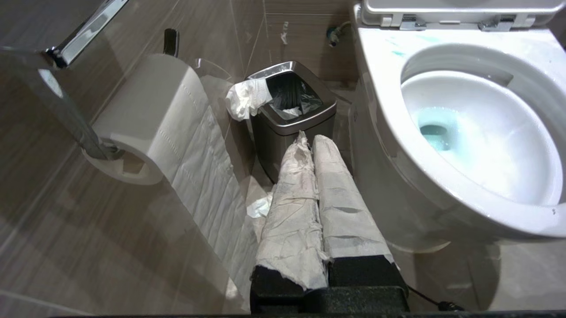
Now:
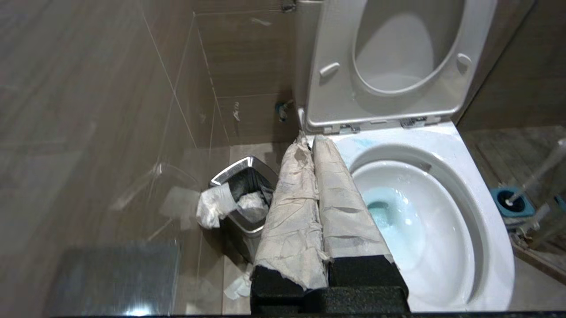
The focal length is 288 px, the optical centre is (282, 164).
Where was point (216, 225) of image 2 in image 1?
[246, 117]
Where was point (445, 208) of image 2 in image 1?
[525, 127]
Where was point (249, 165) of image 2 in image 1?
[291, 69]
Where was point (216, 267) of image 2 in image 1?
[239, 178]
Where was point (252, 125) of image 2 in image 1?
[299, 53]
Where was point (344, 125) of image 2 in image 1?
[407, 17]
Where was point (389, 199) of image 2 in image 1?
[447, 123]
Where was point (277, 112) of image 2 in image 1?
[327, 37]
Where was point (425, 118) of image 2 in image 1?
[513, 18]
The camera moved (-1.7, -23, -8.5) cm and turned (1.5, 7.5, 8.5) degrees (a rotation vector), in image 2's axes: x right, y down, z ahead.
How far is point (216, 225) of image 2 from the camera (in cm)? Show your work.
In image 1: (246, 117)
Lens distortion: small
Corrected for the turn = (246, 117) rotated by (-1.5, -7.5, -8.5) degrees = (201, 132)
Disparity in y = 132 - 225 = -93 px
Pixels from centre = 132 - 164 = -32 px
Depth = (focal length × move down - pixels from centre × move ahead) / disparity = (288 × (-23) - (-32) × (-8.5)) / (-93) = (-6624 - 272) / (-93) = -6896 / (-93) = 74.2 cm
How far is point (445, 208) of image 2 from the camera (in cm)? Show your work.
In image 1: (525, 127)
Lens distortion: small
Corrected for the turn = (525, 127) rotated by (-1.5, -7.5, -8.5) degrees = (459, 108)
Disparity in y = 108 - 208 = -100 px
Pixels from centre = 108 - 164 = -56 px
Depth = (focal length × move down - pixels from centre × move ahead) / disparity = (288 × (-23) - (-56) × (-8.5)) / (-100) = (-6624 - 476) / (-100) = -7100 / (-100) = 71.0 cm
